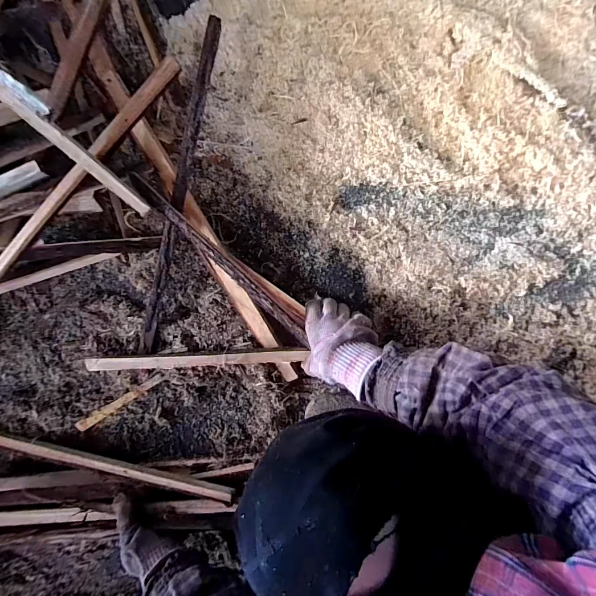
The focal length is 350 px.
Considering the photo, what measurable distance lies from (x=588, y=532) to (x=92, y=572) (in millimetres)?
682

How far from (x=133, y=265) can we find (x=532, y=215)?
1.929 ft

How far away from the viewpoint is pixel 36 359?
1.838ft

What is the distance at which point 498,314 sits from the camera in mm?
499

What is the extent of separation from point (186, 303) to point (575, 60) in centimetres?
65.9

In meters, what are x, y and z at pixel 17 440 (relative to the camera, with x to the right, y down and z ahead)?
(-0.439, 0.224, 0.548)

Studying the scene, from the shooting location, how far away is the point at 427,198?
20.04 inches

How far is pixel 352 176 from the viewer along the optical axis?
51.5 centimetres

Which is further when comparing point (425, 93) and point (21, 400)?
point (21, 400)

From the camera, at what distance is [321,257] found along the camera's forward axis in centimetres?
52.3

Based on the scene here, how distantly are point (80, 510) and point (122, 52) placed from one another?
25.84 inches

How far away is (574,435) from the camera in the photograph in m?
0.218

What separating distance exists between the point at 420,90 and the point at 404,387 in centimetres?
41.3

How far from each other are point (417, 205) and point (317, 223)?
0.149 metres

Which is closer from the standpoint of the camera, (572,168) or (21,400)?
(572,168)

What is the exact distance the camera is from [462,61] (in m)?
0.487

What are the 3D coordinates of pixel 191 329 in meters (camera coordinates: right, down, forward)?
(-0.157, 0.046, 0.513)

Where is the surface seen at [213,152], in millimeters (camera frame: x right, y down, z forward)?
(-126, -217, 524)

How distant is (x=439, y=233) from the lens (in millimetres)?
506

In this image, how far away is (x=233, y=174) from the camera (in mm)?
528
